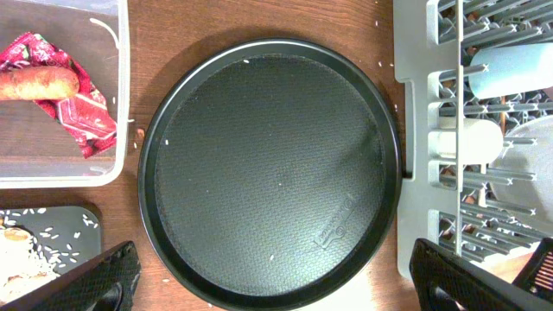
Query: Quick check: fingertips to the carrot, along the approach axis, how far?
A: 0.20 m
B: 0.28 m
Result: A
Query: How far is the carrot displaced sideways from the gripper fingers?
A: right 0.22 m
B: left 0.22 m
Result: B
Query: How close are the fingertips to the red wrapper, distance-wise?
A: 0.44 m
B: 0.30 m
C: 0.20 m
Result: B
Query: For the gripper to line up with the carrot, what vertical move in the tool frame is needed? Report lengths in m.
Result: up 0.02 m
